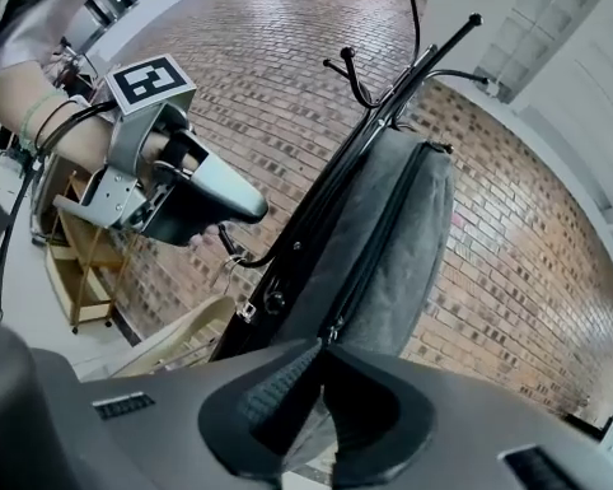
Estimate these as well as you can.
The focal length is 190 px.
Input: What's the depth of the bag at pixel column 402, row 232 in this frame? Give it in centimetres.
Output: 12.6 centimetres
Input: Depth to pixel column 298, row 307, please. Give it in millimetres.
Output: 147 millimetres
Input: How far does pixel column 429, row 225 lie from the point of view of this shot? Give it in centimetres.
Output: 12.7 centimetres
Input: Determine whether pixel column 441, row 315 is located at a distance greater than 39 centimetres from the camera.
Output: yes
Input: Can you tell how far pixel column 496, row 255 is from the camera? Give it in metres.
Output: 0.684 metres
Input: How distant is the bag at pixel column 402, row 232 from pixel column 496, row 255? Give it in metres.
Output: 1.028 metres
